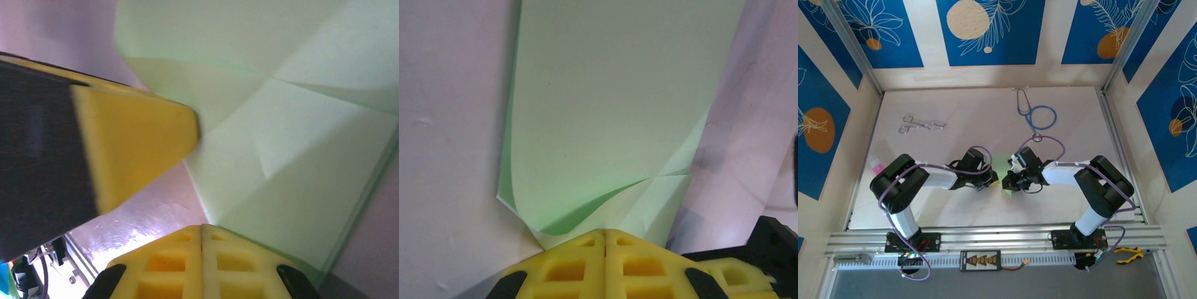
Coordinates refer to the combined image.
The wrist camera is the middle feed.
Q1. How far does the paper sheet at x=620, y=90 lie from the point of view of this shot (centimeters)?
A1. 7.8

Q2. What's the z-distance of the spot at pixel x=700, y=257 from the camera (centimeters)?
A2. 12.2

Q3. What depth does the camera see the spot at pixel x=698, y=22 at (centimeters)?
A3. 9.7

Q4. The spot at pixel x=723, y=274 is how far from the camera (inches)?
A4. 4.5

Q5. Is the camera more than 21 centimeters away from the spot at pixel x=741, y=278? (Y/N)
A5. N.

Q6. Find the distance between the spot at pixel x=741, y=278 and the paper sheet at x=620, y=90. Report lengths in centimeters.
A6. 9.7

